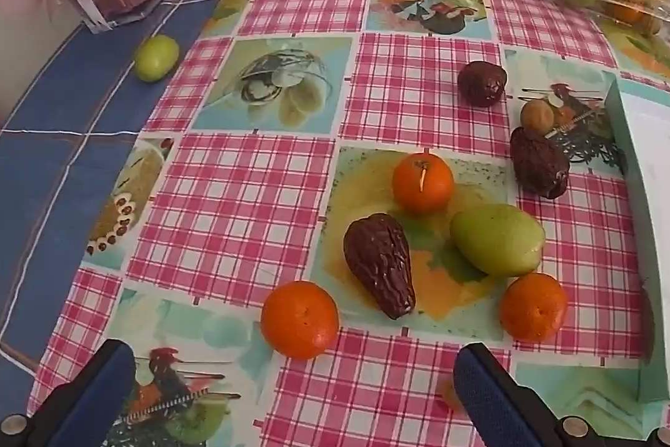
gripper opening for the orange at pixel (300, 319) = 4 cm
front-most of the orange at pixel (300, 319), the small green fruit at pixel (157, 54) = The orange
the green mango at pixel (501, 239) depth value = 17 cm
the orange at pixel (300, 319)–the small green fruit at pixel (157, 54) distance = 28 cm
